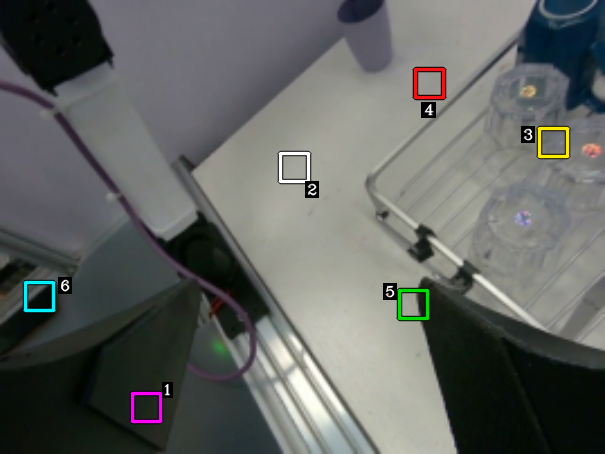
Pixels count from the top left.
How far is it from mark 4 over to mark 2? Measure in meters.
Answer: 0.249 metres
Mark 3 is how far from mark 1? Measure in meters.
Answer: 0.365 metres
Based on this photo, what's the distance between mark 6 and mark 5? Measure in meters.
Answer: 0.706 metres
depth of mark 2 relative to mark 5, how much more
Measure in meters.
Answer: 0.168 metres
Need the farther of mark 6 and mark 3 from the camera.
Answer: mark 6
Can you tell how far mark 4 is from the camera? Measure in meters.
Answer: 0.575 metres
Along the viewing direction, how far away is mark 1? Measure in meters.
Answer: 0.100 metres
